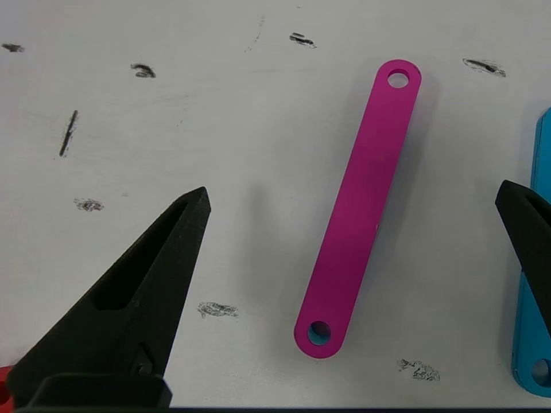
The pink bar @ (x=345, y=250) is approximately 2.0 cm in width.
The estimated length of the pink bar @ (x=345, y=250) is 13.0 cm.
